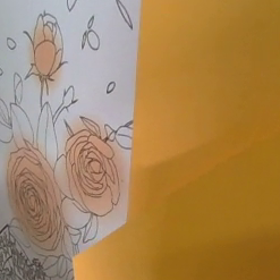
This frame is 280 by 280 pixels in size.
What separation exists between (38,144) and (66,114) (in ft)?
0.074

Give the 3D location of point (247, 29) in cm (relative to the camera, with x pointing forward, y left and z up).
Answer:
(8.3, -2.0, 2.1)

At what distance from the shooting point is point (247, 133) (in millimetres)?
85

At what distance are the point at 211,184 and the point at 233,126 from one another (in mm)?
12

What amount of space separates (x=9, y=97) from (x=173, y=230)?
0.307 ft

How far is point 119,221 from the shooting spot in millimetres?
128

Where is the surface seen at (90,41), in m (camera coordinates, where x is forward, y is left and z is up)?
(0.123, 0.013, 0.026)

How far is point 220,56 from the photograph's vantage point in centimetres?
8.8

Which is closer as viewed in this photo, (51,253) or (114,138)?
(114,138)

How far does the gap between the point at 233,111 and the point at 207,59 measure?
1.2 centimetres

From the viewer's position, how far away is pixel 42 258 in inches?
6.66

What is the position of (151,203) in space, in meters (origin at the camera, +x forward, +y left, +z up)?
(0.112, -0.003, -0.016)

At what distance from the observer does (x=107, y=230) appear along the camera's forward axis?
0.436 ft

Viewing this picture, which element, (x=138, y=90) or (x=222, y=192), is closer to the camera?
(x=222, y=192)

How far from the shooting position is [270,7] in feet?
0.258

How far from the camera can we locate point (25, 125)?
0.522ft

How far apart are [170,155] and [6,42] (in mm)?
83

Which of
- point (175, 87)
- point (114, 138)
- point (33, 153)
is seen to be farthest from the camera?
point (33, 153)

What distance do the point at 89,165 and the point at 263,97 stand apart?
0.218 feet

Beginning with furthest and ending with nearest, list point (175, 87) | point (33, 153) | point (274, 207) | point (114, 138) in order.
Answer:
point (33, 153)
point (114, 138)
point (175, 87)
point (274, 207)

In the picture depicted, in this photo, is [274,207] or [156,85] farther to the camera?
[156,85]

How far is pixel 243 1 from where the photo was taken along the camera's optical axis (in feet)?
0.271

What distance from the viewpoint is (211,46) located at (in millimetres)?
89
